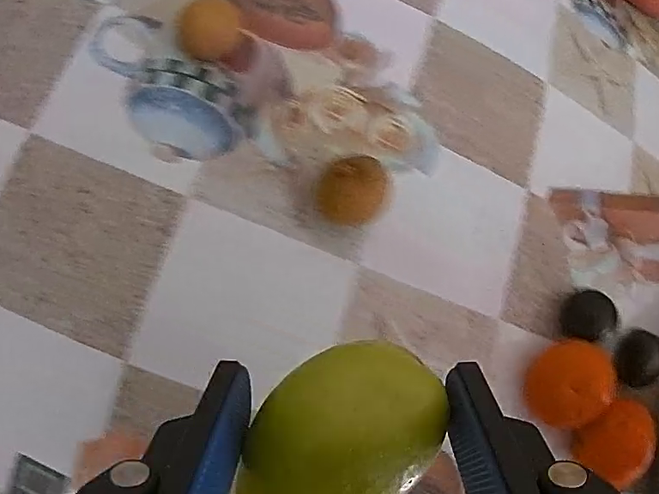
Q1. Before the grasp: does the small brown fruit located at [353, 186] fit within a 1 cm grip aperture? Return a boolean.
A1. false

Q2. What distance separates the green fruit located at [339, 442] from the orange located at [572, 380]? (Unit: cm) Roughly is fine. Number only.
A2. 13

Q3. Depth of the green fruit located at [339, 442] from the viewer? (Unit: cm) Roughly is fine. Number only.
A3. 10

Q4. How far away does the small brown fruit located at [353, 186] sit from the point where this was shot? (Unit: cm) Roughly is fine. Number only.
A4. 18

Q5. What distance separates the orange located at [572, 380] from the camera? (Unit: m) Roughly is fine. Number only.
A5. 0.19

